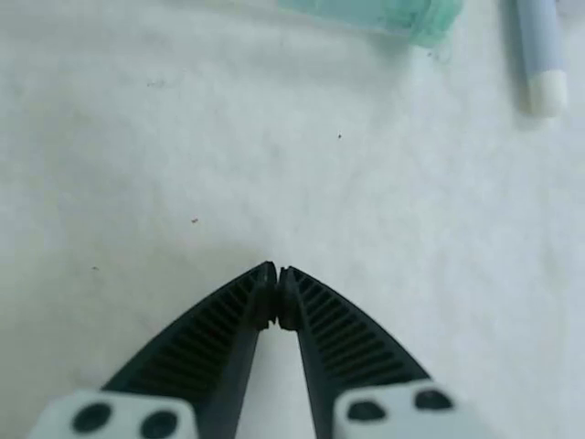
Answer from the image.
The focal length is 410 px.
**i need the depth for the pen seen at (539,55)
Measure in cm.**
14.8

**If I'm looking through this camera, how far away is pixel (441,144) (cm)?**
15.2

**how far apart the pen seen at (539,55) and pixel (441,144)
Measure in cm.**
4.7

